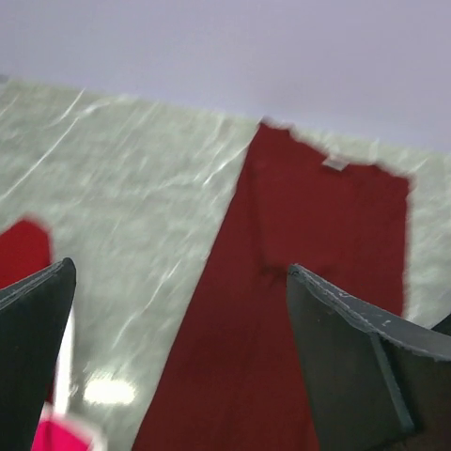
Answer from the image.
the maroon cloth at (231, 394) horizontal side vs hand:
right
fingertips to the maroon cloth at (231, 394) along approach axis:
31 mm
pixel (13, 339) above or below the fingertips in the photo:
below
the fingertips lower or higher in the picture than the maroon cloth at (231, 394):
higher
